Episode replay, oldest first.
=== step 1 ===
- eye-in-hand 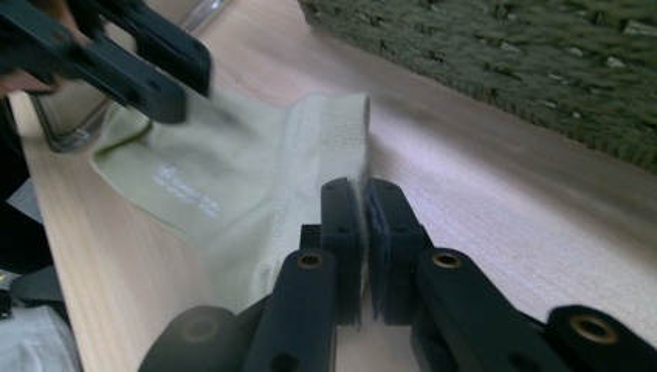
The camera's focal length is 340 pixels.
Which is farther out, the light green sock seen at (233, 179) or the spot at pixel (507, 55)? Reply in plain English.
the light green sock seen at (233, 179)
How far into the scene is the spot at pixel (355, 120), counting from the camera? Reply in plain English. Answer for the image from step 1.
Depth: 11.9 cm.
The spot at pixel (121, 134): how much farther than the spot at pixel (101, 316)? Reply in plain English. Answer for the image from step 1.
Looks like 4.1 cm.
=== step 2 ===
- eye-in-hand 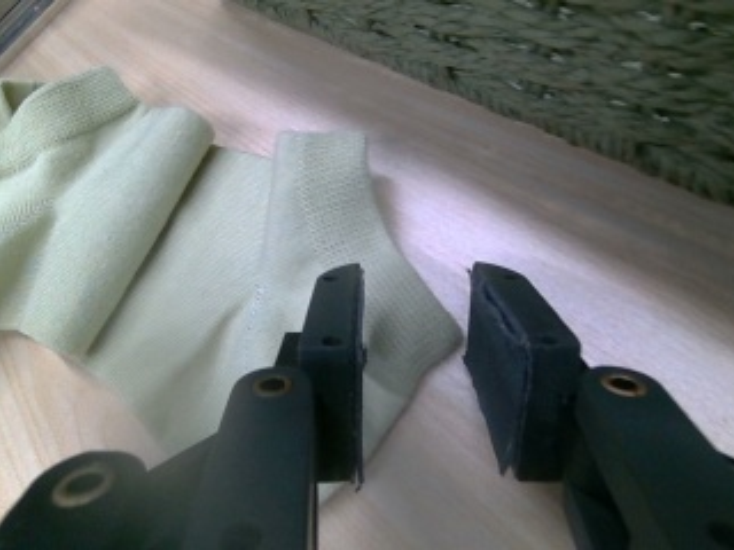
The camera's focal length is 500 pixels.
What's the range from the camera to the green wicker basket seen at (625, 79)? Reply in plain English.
Its depth is about 9.5 cm.
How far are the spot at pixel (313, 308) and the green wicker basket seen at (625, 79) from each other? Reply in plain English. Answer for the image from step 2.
7.4 cm or so.
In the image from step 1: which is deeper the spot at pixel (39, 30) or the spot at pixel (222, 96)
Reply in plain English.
The spot at pixel (222, 96) is further.
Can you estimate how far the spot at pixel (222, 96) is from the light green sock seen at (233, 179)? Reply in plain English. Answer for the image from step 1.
Roughly 6.4 cm.
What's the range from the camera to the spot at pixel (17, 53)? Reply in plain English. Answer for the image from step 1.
The camera is 12.0 cm from the spot at pixel (17, 53).
